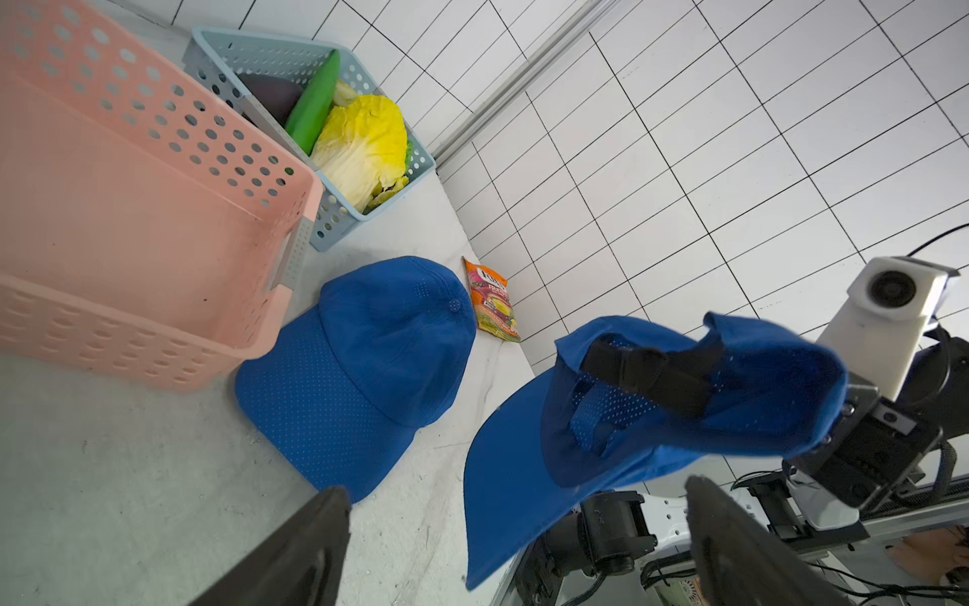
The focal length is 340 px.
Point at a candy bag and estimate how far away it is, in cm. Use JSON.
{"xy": [489, 287], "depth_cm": 69.7}
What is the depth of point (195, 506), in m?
0.229
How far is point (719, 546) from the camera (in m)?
0.079
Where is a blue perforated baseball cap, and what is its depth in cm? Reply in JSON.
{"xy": [358, 375], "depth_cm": 32.7}
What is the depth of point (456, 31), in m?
0.593
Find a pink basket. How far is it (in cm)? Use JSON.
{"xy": [159, 207], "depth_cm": 28.7}
